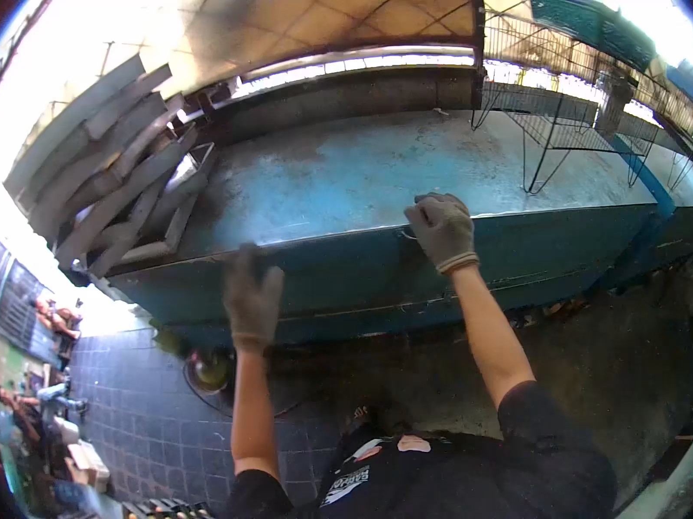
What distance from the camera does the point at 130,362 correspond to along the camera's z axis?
6.074ft

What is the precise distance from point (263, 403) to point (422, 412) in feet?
3.694

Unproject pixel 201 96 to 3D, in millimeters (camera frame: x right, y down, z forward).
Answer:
(-549, -610, 768)

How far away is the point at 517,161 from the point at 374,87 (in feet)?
1.831

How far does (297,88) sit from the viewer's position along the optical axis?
83.9 cm

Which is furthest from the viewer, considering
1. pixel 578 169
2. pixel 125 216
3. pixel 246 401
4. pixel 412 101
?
pixel 412 101

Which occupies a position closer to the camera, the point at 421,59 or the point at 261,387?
the point at 261,387

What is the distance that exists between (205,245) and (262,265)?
24.8 cm

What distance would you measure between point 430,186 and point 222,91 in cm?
86.7

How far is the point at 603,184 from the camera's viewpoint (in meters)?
0.531

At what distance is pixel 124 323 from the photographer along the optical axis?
2.040m

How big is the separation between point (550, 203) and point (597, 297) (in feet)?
3.935

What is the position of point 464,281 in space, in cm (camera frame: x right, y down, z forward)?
(20.3, 3.7, 43.4)

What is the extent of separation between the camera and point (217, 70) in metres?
0.721

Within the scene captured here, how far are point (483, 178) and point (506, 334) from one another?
402 millimetres

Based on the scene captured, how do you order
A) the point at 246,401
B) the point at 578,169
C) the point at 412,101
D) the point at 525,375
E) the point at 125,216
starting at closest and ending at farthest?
1. the point at 525,375
2. the point at 246,401
3. the point at 125,216
4. the point at 578,169
5. the point at 412,101

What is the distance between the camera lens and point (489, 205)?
545 mm

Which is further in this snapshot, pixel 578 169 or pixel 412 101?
pixel 412 101

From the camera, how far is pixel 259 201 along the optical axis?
649mm

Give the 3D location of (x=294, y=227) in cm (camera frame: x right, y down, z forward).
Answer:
(-11.2, -7.0, 57.4)

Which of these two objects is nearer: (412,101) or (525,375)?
(525,375)

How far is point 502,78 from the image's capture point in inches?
139.98

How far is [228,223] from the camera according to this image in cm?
62.2
